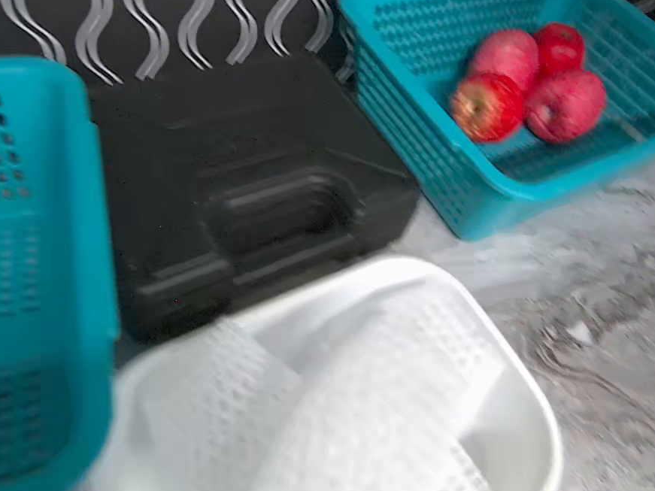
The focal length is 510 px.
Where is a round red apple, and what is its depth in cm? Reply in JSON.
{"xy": [561, 106], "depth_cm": 52.4}
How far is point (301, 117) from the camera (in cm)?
40.1
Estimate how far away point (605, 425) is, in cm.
37.5
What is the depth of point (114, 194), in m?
0.33
